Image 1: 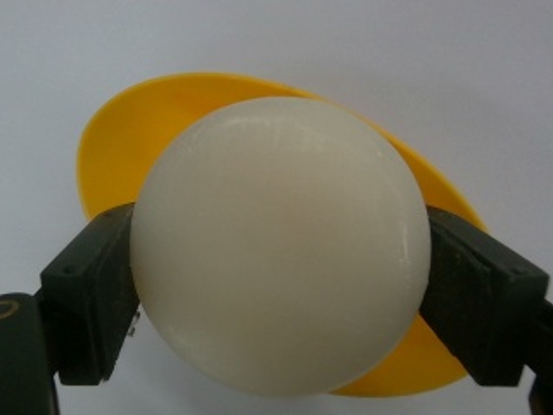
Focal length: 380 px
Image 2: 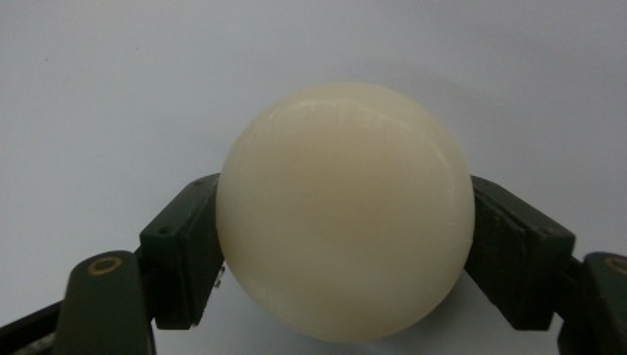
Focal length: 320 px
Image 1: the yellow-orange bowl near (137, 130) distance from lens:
4.6 inches.
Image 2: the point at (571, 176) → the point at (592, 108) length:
0.8 inches.
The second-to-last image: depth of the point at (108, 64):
6.7 inches.
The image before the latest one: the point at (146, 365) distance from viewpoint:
6.5 inches.
